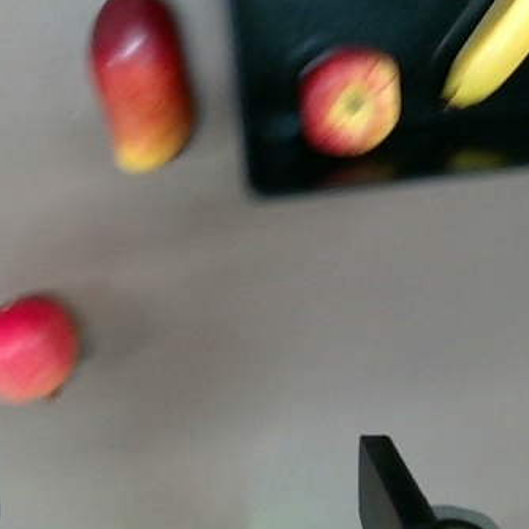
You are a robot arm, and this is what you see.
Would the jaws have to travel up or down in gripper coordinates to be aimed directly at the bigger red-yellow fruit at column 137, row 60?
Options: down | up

up

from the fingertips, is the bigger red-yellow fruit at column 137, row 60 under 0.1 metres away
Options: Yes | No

No

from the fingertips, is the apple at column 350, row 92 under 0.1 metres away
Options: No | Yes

No

